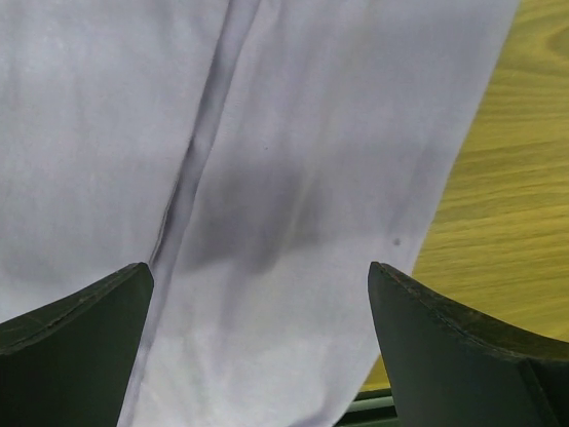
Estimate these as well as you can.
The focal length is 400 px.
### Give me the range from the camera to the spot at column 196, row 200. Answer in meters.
Its depth is about 0.185 m.

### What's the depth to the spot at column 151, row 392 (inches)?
Roughly 8.8 in.

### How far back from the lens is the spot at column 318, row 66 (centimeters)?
It's roughly 16.9 cm from the lens.

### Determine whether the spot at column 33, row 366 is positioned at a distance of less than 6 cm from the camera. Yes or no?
no

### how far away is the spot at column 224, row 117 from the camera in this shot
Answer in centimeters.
Roughly 17.3 cm from the viewpoint.

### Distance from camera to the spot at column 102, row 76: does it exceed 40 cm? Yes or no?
no

